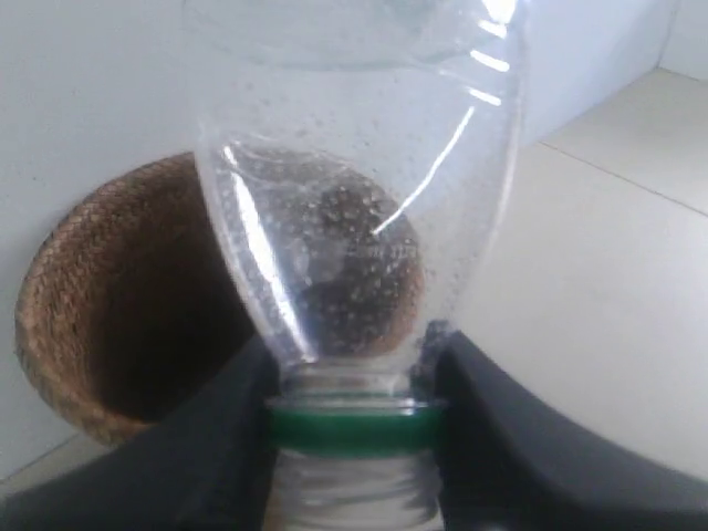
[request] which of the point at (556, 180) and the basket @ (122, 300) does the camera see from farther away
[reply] point at (556, 180)
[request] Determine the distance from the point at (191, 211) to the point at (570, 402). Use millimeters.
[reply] 407
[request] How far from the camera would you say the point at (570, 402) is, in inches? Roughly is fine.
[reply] 22
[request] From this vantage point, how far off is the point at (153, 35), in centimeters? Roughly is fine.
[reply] 38
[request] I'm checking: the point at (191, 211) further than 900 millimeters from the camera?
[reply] no
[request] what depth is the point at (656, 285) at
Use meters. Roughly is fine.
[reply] 0.67
